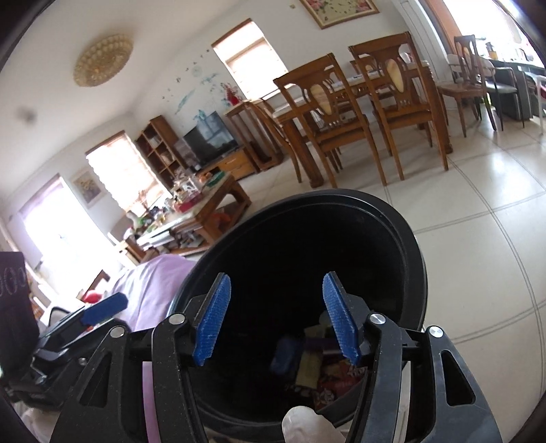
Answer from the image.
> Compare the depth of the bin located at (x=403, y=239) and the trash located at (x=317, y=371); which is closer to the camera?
bin
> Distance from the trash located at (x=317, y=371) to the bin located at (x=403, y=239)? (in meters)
0.3
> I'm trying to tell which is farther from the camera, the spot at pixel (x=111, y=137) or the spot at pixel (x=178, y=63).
spot at pixel (x=111, y=137)
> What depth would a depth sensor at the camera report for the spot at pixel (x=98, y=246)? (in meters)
2.7
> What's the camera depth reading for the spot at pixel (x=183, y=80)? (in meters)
2.9
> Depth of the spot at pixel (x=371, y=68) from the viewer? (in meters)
2.1
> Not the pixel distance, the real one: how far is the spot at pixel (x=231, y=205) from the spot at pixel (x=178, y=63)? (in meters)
3.1
